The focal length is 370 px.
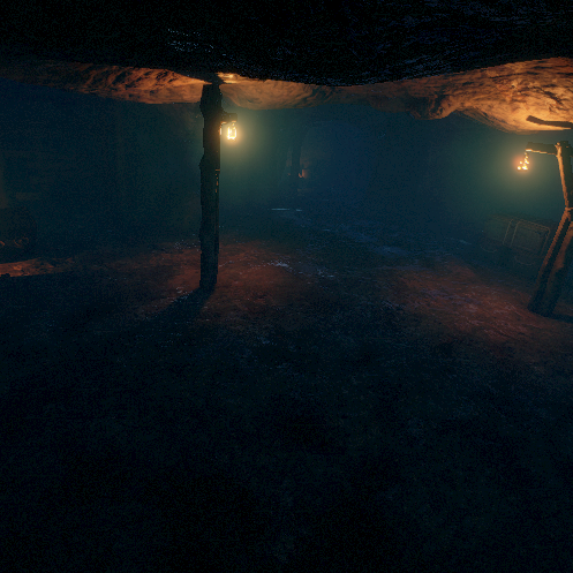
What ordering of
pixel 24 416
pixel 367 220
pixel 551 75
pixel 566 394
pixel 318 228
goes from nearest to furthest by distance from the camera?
pixel 24 416 < pixel 551 75 < pixel 566 394 < pixel 318 228 < pixel 367 220

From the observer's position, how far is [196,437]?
515cm

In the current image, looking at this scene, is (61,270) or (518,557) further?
(61,270)

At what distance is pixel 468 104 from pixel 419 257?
5764 millimetres

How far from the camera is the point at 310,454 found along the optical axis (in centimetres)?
511

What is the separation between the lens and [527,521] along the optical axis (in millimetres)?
4569

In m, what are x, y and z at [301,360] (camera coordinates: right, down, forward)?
(0.28, 1.38, 7.03)

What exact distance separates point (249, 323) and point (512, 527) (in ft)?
17.5

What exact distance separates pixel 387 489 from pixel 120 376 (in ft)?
13.8

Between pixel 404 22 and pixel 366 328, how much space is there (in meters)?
6.83

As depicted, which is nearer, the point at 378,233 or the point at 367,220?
the point at 378,233

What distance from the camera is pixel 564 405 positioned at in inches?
265

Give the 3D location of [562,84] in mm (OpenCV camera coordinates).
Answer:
(5014, -3678, 6622)

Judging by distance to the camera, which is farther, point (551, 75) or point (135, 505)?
point (551, 75)

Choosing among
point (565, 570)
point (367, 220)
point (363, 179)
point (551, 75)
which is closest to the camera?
point (565, 570)

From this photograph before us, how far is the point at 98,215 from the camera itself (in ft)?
44.3

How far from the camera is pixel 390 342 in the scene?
7.93 m

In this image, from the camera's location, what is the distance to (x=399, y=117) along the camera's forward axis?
16.1m

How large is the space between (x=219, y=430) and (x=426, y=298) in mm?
7015

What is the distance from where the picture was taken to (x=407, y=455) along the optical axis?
527cm

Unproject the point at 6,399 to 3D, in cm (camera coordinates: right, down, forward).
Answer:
(-413, 166, 547)

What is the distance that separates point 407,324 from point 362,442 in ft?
13.1

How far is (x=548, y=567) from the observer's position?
4.10m
